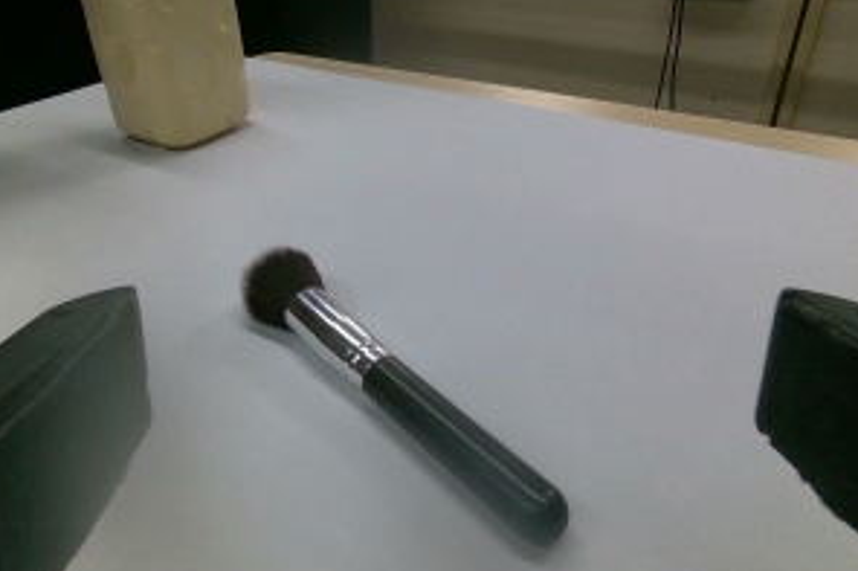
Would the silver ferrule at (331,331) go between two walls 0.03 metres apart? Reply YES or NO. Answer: YES
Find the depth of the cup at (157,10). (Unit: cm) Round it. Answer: The depth is 39 centimetres.
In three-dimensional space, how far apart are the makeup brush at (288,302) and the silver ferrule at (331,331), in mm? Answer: It comes to 28 millimetres.
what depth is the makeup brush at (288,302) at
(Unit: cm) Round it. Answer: Maybe 25 centimetres.
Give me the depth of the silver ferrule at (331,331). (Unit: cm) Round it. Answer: Its depth is about 23 centimetres.
